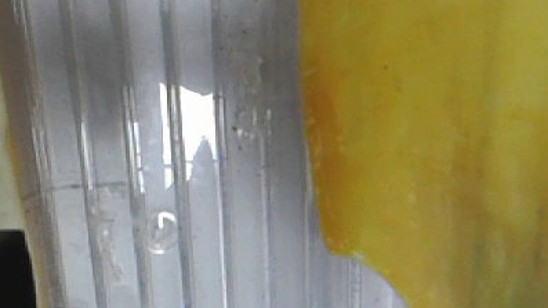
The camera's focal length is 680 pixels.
1. Is the target, the cheese at (x=453, y=167), left or right of where the fingers are? Tell me briefly.
The answer is right.
2. The cheese at (x=453, y=167) - up or down from the tool axis in the wrist image? Tell me briefly.
Up.
